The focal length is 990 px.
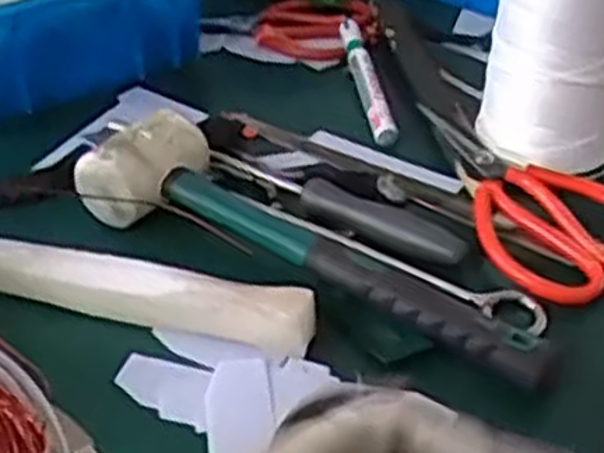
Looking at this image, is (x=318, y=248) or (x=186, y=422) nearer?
(x=186, y=422)

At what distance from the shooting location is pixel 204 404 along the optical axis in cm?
46.1

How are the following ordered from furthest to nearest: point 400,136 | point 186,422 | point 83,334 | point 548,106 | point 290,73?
1. point 290,73
2. point 400,136
3. point 548,106
4. point 83,334
5. point 186,422

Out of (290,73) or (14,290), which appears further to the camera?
(290,73)

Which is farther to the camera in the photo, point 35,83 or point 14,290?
point 35,83

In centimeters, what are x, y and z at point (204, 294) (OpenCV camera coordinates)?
(-4.7, 3.3, 48.5)

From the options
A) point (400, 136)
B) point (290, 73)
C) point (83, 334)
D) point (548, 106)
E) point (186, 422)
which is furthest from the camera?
point (290, 73)

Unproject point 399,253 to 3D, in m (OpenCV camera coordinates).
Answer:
(0.053, 0.015, 0.536)

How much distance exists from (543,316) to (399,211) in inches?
4.07

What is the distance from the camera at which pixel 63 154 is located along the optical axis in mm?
616

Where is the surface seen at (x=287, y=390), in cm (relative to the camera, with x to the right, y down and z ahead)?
(-0.7, 7.8, 47.3)

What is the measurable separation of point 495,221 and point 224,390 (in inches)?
7.48

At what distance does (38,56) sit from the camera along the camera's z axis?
0.66 metres

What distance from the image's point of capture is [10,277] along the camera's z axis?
1.678 feet

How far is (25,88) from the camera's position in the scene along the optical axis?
2.175 feet

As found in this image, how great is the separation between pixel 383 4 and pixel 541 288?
32.5 centimetres

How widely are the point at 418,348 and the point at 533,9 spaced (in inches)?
7.93

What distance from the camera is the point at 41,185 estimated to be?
1.942ft

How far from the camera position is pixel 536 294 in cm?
51.0

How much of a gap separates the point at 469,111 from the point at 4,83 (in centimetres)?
30.1

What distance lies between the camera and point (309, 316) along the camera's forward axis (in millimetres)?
478

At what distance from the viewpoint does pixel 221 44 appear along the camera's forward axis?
0.74 m

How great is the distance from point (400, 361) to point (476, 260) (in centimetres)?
7.6
